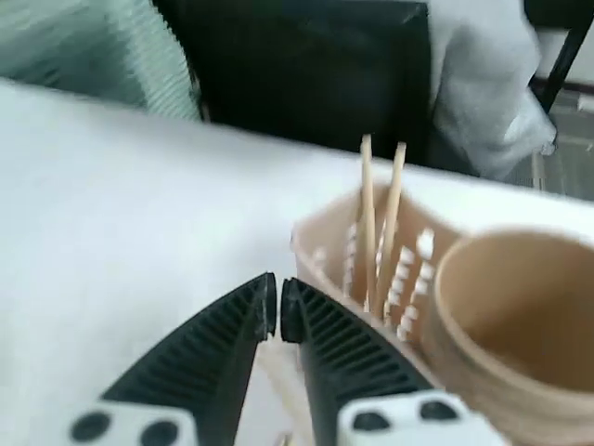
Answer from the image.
With point (316, 243) set to zero depth, point (278, 376) sits at 9.4 centimeters.
Along the camera's viewing axis, the basket at (320, 245) is 22.7 centimeters out.
From the viewpoint of this photo, point (410, 118) is 54.7 centimeters away.
